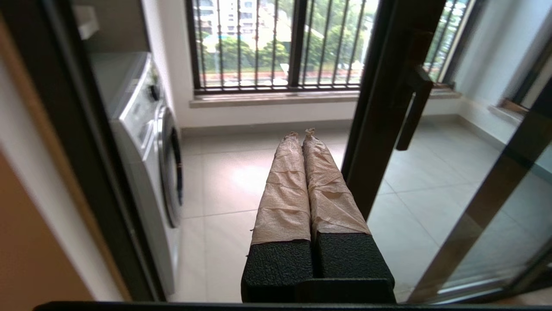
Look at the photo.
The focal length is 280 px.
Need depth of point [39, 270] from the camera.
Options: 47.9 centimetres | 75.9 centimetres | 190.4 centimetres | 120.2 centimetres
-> 47.9 centimetres
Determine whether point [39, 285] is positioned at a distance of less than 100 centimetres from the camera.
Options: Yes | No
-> Yes
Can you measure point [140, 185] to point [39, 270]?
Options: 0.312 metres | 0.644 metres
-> 0.312 metres
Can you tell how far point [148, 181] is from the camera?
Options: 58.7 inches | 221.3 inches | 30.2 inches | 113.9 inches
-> 30.2 inches
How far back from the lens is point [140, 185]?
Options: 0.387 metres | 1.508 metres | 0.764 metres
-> 0.764 metres
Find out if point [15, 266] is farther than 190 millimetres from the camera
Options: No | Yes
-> Yes
